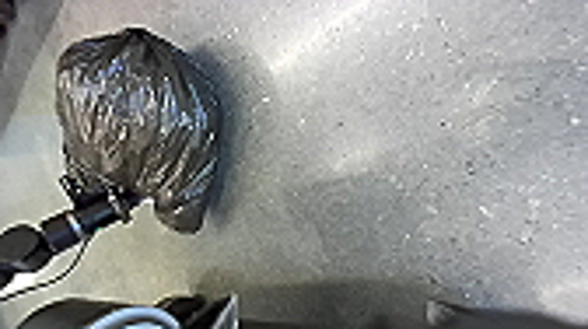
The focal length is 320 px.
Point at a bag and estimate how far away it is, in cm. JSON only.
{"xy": [141, 110], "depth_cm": 45.4}
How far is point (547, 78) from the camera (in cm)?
30.6
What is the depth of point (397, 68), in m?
0.382
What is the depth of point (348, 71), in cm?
41.9
